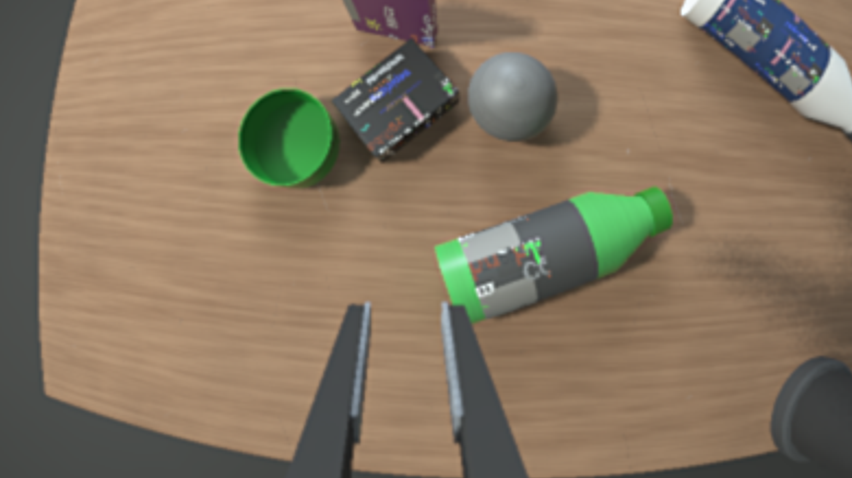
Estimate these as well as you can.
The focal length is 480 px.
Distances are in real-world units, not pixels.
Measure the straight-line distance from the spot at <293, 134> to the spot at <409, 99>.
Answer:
8.9 cm
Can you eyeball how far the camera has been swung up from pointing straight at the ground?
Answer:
3°
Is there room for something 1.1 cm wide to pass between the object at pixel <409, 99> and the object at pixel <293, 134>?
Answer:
No
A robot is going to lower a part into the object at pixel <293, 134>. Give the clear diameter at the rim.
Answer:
6.3 cm
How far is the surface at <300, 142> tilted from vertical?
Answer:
90°
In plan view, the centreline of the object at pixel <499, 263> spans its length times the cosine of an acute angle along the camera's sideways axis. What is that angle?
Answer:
19°
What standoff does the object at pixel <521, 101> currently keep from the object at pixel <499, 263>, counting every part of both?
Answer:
4.3 cm
